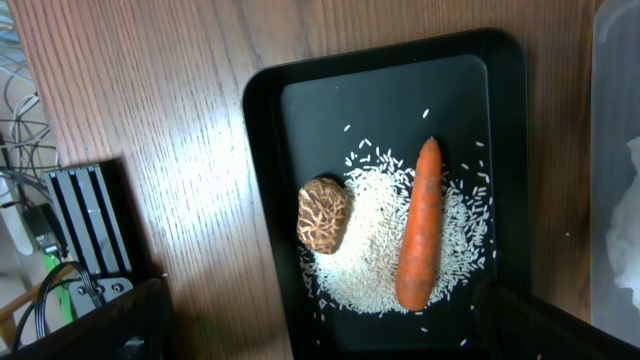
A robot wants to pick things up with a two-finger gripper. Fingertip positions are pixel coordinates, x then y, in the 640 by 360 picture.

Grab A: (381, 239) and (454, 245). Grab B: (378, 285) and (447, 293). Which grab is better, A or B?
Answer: A

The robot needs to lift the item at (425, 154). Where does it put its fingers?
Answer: [[390, 219], [452, 225]]

